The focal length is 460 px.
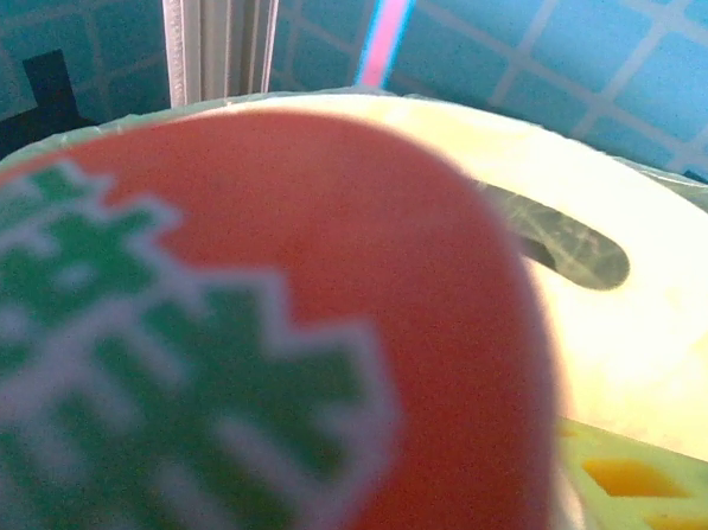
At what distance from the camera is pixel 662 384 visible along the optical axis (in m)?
0.18

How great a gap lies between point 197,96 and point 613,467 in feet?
0.83

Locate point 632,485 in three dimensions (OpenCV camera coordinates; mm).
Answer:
(42, 33, 68)

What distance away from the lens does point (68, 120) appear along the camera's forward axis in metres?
0.21

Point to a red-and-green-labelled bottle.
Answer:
[254,331]

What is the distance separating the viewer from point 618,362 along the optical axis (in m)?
0.19

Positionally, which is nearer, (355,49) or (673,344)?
(673,344)

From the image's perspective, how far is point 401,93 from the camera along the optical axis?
0.736ft

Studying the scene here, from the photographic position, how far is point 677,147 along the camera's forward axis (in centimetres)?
17.6

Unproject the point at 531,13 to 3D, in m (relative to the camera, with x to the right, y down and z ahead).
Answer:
(0.069, -0.097, 0.174)

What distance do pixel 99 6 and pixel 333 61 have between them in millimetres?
105

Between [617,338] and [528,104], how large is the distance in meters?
0.10

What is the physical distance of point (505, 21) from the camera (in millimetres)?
181

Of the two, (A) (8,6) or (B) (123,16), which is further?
(B) (123,16)

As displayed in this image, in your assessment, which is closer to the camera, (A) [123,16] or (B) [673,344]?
(B) [673,344]

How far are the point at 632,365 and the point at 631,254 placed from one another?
0.05 meters

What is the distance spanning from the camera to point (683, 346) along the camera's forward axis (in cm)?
17.5

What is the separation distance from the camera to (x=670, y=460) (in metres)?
0.07
